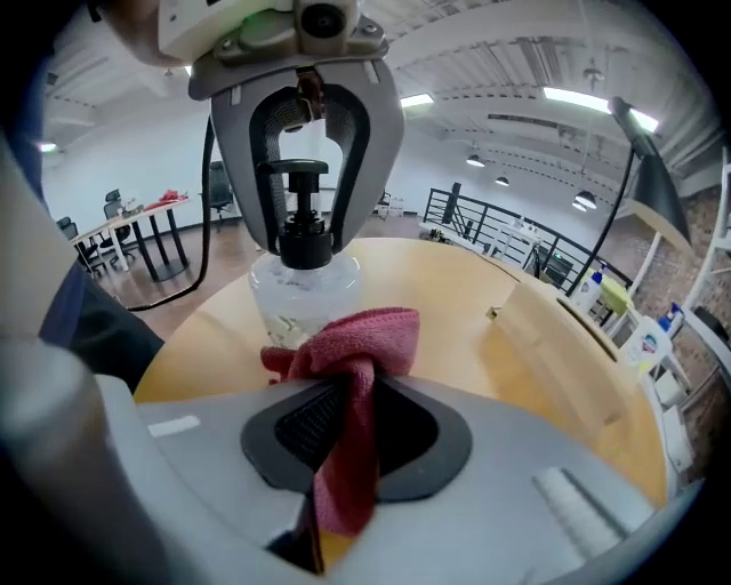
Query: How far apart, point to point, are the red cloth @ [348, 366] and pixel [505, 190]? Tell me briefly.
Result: My estimate is 226.7 inches.
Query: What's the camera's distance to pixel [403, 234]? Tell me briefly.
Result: About 122.3 inches.
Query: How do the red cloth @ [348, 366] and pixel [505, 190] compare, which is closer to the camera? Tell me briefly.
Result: The red cloth @ [348, 366] is the nearer one.
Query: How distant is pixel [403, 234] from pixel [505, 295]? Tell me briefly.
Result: 117.7 inches or so.
